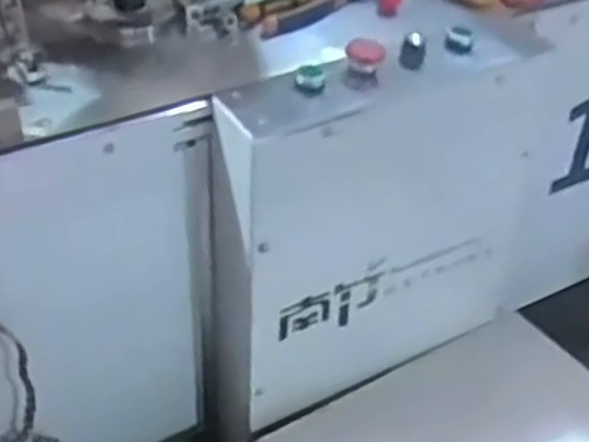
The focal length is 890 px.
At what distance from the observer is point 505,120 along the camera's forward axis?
93.9 centimetres

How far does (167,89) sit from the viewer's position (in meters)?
0.813

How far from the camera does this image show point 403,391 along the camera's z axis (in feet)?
3.352

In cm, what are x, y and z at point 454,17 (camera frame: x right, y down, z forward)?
(16.7, -21.2, 93.7)

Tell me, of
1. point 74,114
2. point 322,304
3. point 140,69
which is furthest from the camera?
point 322,304

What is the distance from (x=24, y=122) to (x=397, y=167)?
36.3 cm

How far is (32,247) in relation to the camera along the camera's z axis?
0.828 meters

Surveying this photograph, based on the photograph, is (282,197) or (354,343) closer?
(282,197)

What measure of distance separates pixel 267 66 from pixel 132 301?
0.273 meters

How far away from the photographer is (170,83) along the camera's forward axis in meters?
0.821

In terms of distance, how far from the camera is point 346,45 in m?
0.854

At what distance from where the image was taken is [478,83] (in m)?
0.893

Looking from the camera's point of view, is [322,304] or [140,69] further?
[322,304]

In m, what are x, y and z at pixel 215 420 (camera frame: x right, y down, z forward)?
(-0.095, 0.239, 1.064)

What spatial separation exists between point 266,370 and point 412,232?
216 mm

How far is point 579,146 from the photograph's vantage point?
1172mm

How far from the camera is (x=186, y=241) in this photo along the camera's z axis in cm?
89.6

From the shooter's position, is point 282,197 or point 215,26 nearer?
point 282,197

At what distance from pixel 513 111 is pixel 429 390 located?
32.7 centimetres

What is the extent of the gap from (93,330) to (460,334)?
17.84 inches

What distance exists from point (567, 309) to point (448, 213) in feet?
1.699

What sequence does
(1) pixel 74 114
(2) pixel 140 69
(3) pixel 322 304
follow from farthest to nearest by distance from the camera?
(3) pixel 322 304 > (2) pixel 140 69 > (1) pixel 74 114

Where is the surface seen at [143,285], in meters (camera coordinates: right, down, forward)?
(-0.153, 0.065, 0.896)
